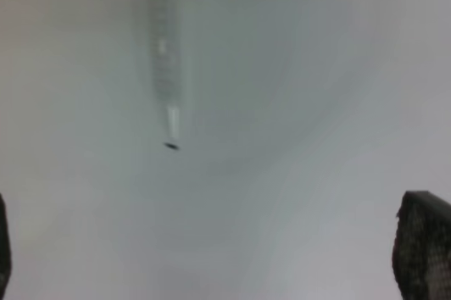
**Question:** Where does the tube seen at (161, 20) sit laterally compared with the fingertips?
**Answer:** Left by 1.5 cm.

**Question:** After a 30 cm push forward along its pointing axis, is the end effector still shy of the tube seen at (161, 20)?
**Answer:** No.

